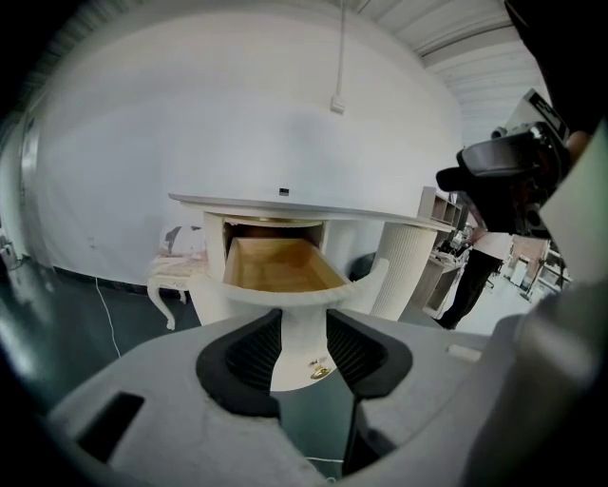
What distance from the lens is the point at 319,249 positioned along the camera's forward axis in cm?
39.2

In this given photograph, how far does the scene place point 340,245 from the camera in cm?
101.0

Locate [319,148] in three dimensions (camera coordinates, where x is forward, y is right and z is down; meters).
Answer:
(0.739, 0.090, -0.533)

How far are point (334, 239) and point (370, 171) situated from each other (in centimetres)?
53.8

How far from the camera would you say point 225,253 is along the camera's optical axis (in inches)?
13.56

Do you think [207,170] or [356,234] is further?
[356,234]

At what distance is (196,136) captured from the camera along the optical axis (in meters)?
0.528

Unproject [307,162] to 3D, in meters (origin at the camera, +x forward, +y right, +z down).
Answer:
(0.747, 0.019, -0.447)

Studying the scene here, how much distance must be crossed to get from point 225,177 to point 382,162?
3.364ft

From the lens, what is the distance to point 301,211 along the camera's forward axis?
0.710ft

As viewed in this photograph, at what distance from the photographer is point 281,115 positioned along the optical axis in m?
0.617

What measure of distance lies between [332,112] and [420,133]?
92.6 cm

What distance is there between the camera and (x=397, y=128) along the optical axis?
2.703ft

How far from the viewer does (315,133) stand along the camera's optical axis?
70.2 cm

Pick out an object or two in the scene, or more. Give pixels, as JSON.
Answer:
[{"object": "small brass handle", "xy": [319, 370]}]

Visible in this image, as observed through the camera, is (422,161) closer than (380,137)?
No

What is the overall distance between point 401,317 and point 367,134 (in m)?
1.428
